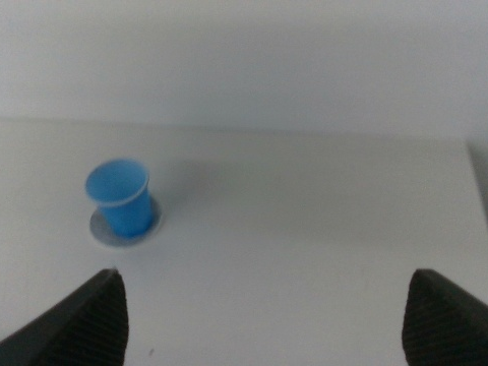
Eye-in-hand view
Q1. Give the true size of the cup along its longest axis. Report lengths in centimetres.
A1. 9.3

Q2. is the cup thinner than 13 cm across
Reply YES or NO.
A2. YES

Q3. How far does the camera sit from the cup in centimetres?
A3. 54.4

